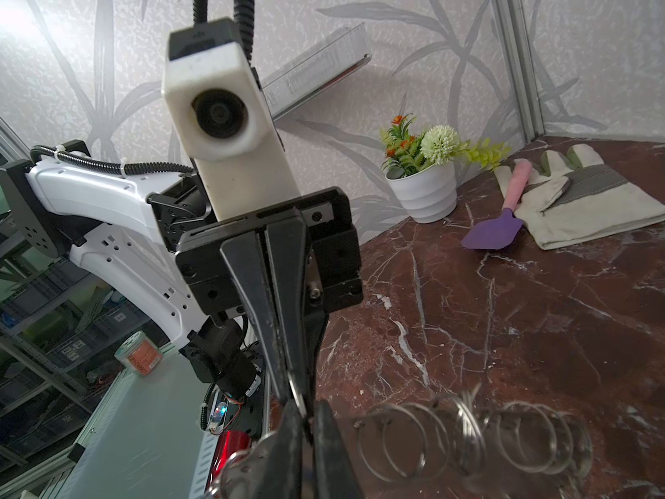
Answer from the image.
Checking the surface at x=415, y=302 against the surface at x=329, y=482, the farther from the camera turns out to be the surface at x=415, y=302.
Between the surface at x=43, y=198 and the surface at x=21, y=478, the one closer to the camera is the surface at x=43, y=198.
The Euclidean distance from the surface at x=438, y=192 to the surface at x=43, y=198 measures 605 mm.
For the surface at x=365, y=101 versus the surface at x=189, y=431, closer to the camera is the surface at x=189, y=431.
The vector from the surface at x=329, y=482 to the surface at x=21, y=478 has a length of 1003 mm.
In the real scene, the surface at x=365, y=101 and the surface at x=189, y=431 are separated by 719 mm, point to point.
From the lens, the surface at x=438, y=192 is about 574 mm away.
